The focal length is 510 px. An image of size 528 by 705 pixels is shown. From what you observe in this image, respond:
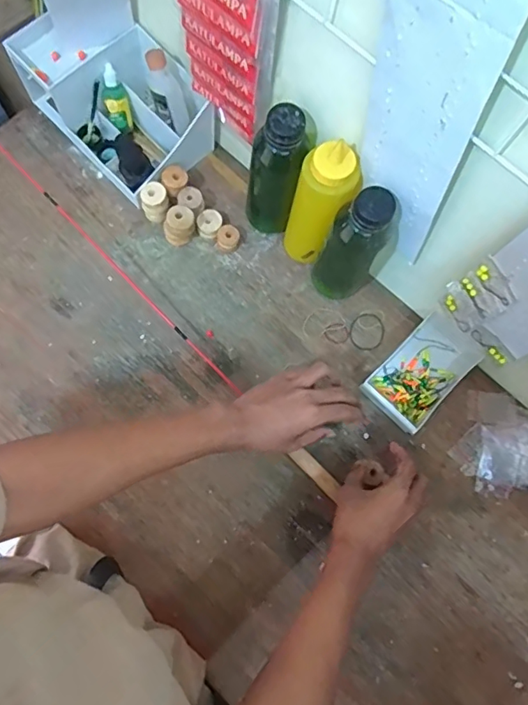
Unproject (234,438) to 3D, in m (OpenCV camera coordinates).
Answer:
(-0.029, 0.084, 0.495)

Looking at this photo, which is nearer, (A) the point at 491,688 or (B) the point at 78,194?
(A) the point at 491,688

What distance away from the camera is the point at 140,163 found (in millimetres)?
634

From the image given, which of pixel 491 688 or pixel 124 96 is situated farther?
pixel 124 96

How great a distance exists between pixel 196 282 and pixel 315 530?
0.34m

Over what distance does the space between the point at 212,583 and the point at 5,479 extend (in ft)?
1.00

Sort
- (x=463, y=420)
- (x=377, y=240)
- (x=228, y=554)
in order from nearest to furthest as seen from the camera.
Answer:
(x=377, y=240), (x=228, y=554), (x=463, y=420)

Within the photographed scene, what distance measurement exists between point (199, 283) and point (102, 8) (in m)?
0.33

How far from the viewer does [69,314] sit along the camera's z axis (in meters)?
0.65

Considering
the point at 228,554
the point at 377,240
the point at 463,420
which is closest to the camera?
the point at 377,240

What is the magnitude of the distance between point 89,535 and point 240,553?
178 millimetres

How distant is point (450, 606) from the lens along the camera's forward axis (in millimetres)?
593

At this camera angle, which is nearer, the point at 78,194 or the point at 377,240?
the point at 377,240

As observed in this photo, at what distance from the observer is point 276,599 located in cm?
58.2

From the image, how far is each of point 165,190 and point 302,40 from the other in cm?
24.9

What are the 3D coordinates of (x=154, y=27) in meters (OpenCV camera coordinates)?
(-0.139, -0.410, 0.652)

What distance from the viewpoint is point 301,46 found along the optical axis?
49.1 centimetres

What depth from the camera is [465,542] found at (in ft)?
2.00

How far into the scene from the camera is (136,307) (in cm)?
65.1

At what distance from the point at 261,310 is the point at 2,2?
0.52 metres

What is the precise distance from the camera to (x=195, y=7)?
1.622 ft

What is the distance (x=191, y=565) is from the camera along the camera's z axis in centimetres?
58.3

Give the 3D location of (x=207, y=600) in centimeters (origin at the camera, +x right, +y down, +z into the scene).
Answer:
(-6.5, 28.2, 57.1)
